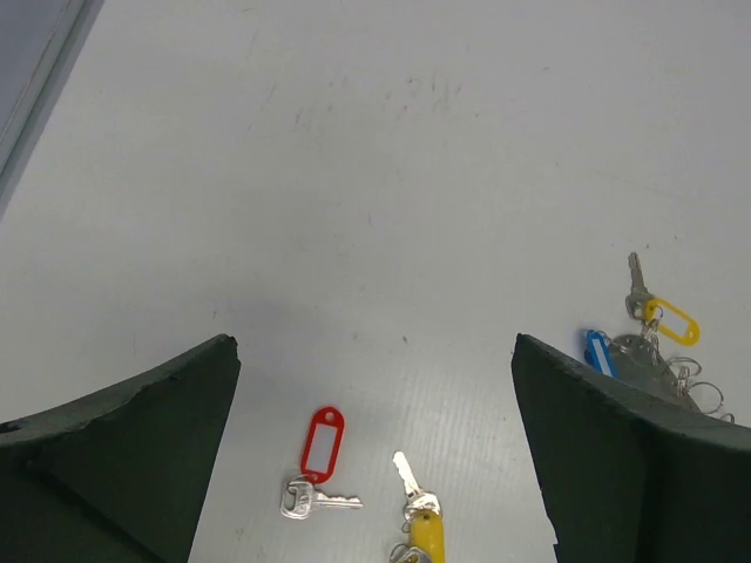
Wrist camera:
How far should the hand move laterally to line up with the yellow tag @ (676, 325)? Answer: right: 23.0 centimeters
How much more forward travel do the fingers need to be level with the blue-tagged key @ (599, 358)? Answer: 9.2 centimeters
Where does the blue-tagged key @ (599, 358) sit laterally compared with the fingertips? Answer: right: 16.0 centimeters
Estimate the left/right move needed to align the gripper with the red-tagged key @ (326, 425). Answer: left: 3.4 centimeters
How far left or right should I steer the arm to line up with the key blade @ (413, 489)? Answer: right: 2.5 centimeters
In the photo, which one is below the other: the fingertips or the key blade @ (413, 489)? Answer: the key blade @ (413, 489)
